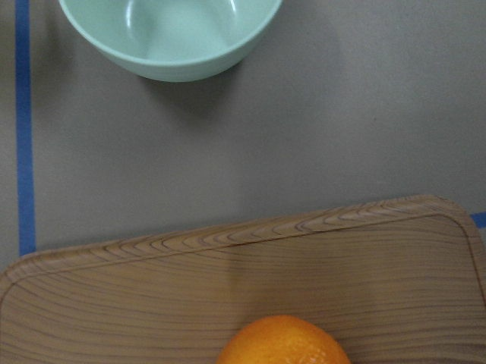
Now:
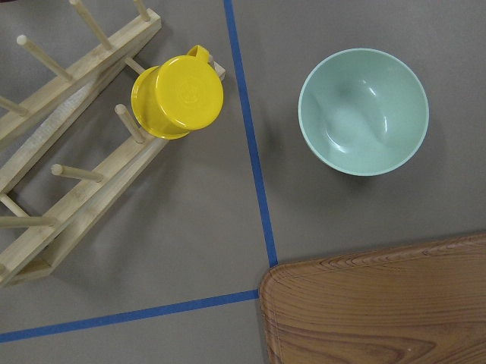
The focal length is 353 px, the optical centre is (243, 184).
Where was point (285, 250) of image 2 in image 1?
[52, 228]
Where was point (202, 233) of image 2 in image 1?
out of view
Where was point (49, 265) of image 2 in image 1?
out of view
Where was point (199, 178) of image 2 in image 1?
out of view
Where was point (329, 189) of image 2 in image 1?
[141, 125]
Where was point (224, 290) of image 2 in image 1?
out of view
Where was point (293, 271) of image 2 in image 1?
[50, 263]
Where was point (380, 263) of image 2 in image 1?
[216, 247]
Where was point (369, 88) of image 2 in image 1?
out of view
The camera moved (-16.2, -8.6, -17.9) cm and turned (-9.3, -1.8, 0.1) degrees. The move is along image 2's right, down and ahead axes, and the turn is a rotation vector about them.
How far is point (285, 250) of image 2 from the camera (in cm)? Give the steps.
Same point in image 1: (52, 228)
Lens distortion: small
Corrected for the turn = (52, 228) rotated by (9.3, 1.8, -0.1) degrees = (67, 171)
Shift in x = 67 - 285 = -218 px
Pixels from centre = 67 - 243 = -176 px
Depth = (focal length * move right - pixels from centre * move ahead) / shift = (353 * (-16.2) - (-176) * (-17.9)) / (-218) = (-5718.6 - 3150.4) / (-218) = -8869 / (-218) = 40.7 cm
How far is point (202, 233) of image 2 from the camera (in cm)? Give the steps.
Same point in image 1: out of view, so can't triangulate
Depth by eye ≈ 40.8 cm
